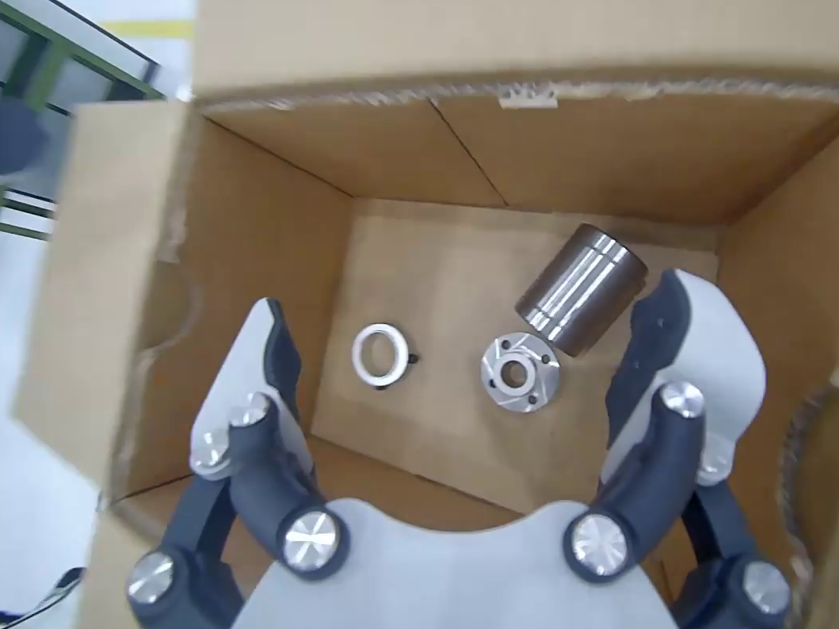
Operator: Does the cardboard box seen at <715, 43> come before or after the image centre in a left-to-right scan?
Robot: After.
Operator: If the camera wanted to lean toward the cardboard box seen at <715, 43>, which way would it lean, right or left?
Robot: Right.
